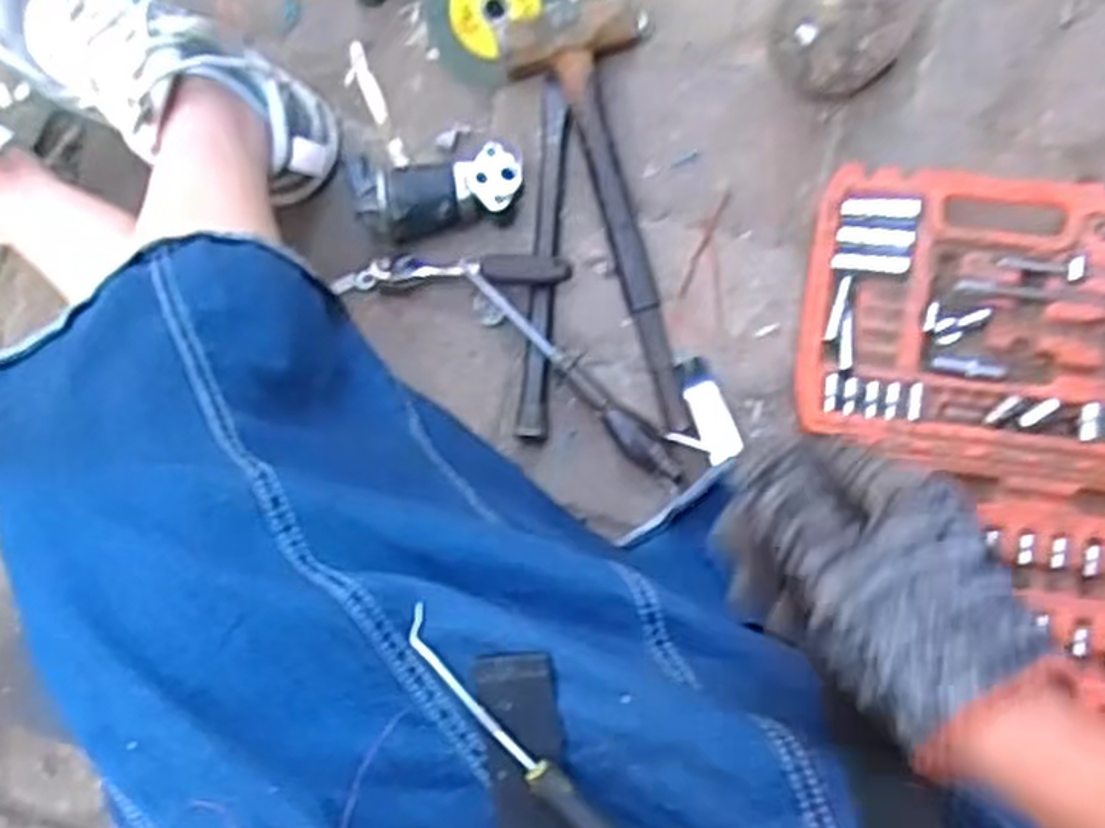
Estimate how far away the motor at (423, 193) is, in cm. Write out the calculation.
Edge pixels: (354, 202), (524, 184)
Real size ≈ 12.3 cm
Apparent size = √((524 − 354)² + (202 − 184)²) = 171 px
Focal length ≈ 1030 px
Distance = focal length × real size ÷ apparent size = 1030 × 12.3 ÷ 171 = 74.1 cm
